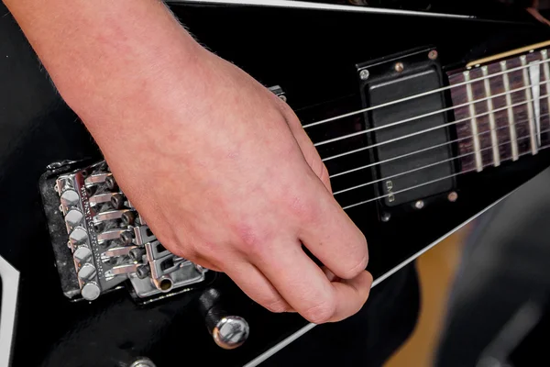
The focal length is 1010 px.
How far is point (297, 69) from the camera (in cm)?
55.5
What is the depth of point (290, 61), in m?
0.553
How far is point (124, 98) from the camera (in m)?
0.436
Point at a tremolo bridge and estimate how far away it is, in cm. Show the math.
Pixel: (107, 238)
Endpoints: (43, 177), (166, 294)
Size in pixels = √((166 − 43)² + (294 − 177)²) = 170 px
True size ≈ 8.8 cm
Depth = focal length × true size / size in pixels = 1010 × 8.8 / 170 = 52.3 cm
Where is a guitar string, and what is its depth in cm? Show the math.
Pixel: (428, 114)
Endpoints: (316, 145), (549, 81)
Size in pixels = √((549 − 316)² + (145 − 81)²) = 242 px
True size ≈ 13.6 cm
Depth = focal length × true size / size in pixels = 1010 × 13.6 / 242 = 56.8 cm
